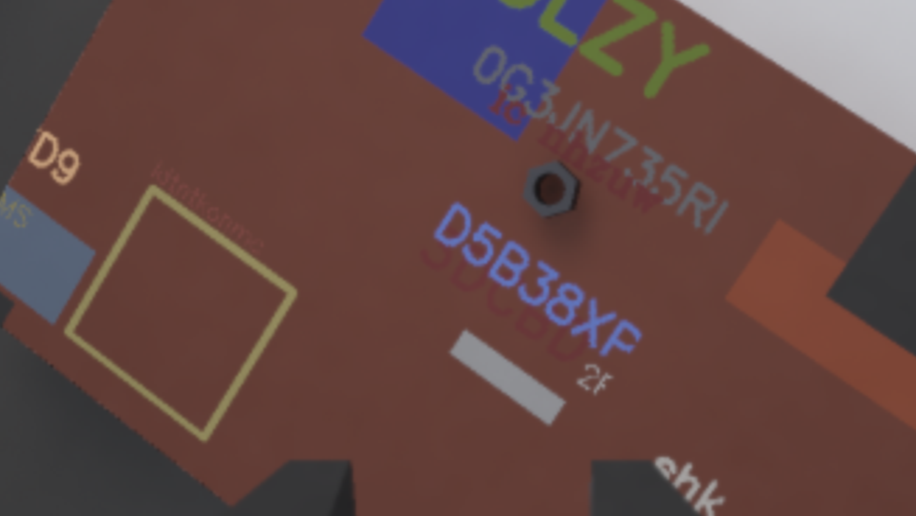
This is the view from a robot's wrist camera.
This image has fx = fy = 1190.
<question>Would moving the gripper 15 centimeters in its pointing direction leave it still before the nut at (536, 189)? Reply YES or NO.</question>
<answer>NO</answer>
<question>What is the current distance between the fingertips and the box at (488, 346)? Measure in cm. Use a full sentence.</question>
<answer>Measured from the fingertips, the box at (488, 346) is 10.0 centimeters away.</answer>
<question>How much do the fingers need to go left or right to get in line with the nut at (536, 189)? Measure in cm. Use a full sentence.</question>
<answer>The left/right displacement of the nut at (536, 189) relative to the tool tip is 0.5 centimeters to the right.</answer>
